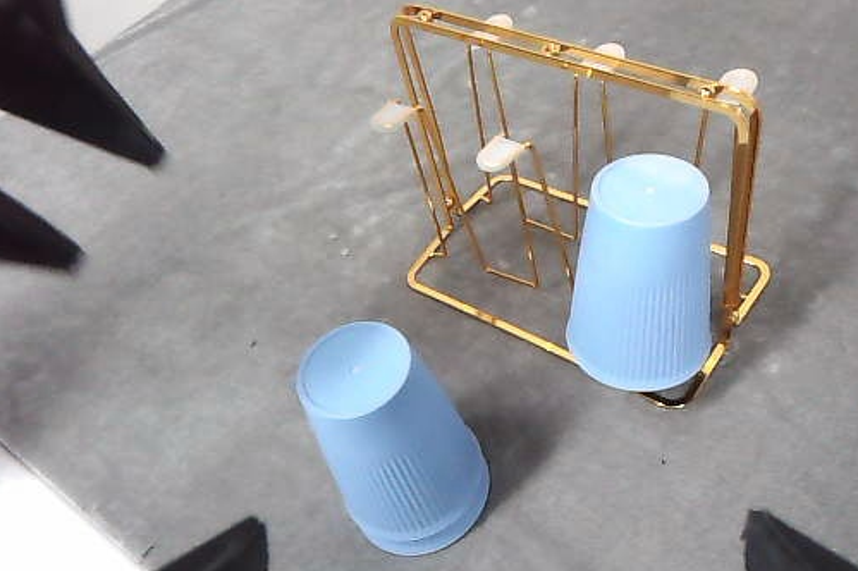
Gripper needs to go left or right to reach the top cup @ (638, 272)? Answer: right
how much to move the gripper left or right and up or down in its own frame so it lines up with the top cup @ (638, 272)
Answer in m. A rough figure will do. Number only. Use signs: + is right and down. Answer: [0.06, 0.03]
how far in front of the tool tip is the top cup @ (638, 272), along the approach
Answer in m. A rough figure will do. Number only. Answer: 0.26
